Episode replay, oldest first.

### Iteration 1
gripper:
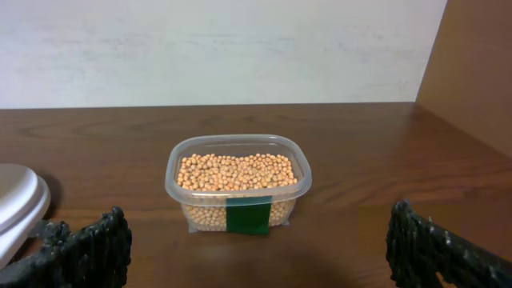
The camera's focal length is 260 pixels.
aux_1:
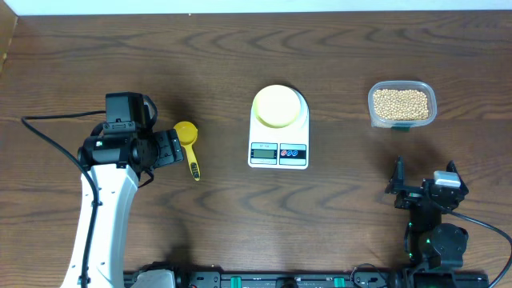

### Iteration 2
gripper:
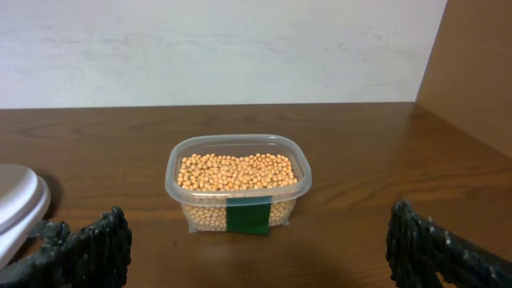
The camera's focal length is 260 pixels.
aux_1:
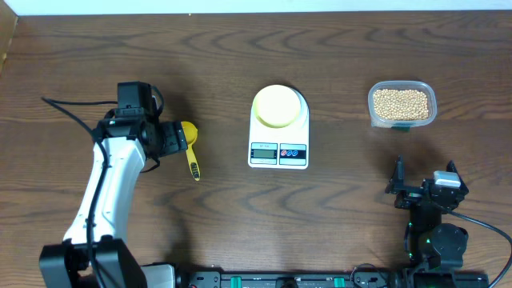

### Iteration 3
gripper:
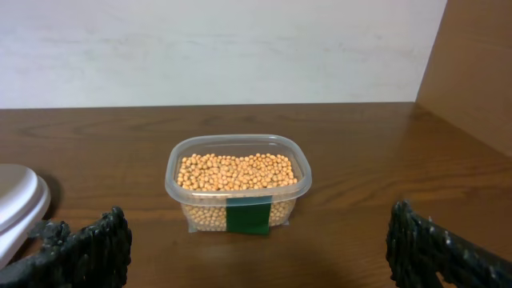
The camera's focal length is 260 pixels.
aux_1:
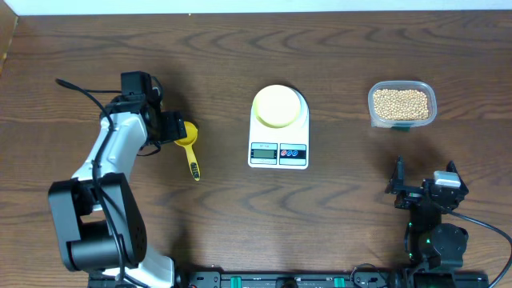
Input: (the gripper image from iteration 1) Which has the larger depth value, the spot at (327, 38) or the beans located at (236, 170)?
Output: the spot at (327, 38)
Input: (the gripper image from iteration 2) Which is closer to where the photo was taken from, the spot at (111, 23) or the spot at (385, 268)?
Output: the spot at (385, 268)
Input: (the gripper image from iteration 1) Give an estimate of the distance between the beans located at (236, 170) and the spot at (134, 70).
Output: 0.374 metres
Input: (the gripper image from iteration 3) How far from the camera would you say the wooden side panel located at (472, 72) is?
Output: 0.546 metres
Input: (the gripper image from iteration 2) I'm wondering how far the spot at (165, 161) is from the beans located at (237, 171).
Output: 0.160 metres
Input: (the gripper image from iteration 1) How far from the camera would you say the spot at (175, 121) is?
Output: 0.538 metres
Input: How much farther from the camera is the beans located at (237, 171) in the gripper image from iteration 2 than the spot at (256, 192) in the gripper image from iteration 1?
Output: 0.051 metres
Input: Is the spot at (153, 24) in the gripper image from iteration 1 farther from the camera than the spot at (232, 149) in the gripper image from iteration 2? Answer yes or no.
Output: yes
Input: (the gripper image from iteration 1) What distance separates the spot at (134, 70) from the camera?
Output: 0.544 metres
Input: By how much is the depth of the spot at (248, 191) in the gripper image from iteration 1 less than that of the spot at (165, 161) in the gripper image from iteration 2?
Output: 0.156 metres
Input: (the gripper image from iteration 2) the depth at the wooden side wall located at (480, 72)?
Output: 0.530 metres
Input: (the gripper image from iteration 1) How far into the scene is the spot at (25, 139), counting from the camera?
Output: 0.468 metres
